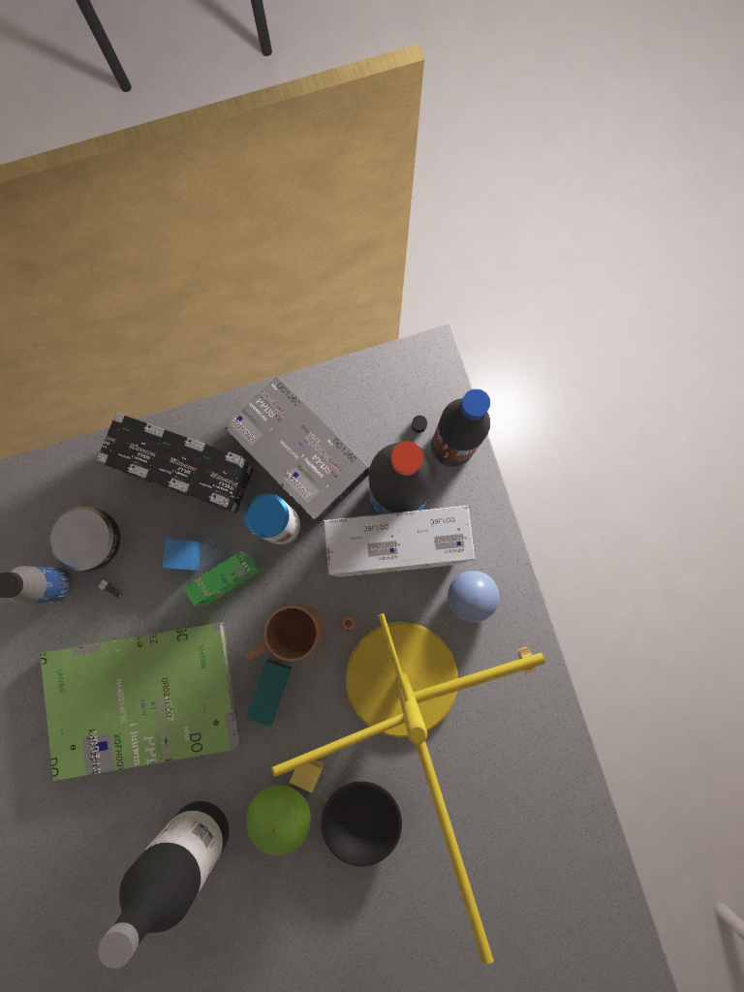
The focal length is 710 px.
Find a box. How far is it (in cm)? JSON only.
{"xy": [221, 578], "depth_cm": 88.6}
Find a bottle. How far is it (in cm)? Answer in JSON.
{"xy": [401, 479], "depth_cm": 71.5}
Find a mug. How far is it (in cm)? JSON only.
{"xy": [291, 633], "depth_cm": 94.5}
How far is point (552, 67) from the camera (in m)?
1.853
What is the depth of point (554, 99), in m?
1.841
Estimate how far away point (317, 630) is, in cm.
85.9
